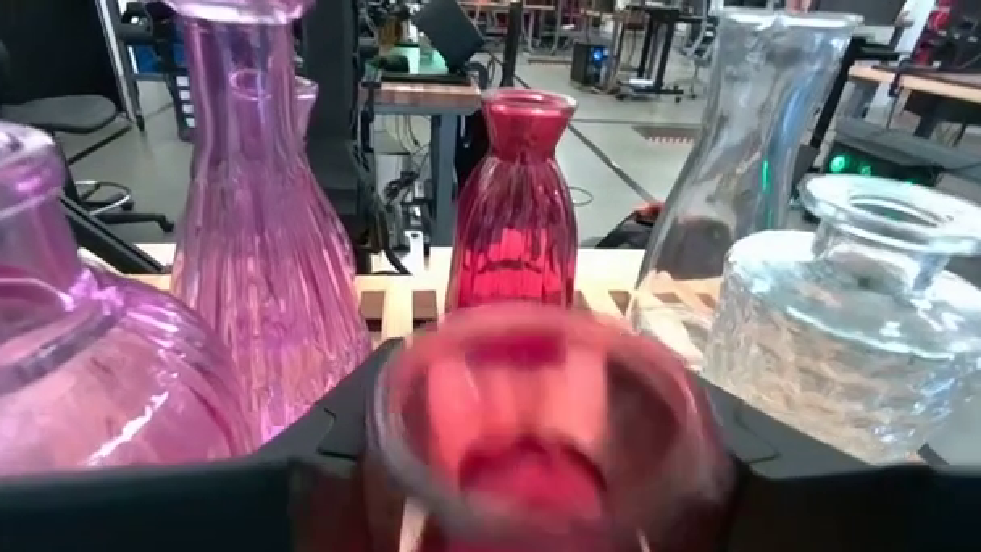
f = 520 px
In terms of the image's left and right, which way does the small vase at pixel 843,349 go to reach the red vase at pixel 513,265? left
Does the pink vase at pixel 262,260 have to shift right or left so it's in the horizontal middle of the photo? right
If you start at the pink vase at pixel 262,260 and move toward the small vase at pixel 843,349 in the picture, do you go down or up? down
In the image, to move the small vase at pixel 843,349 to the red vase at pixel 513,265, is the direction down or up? up
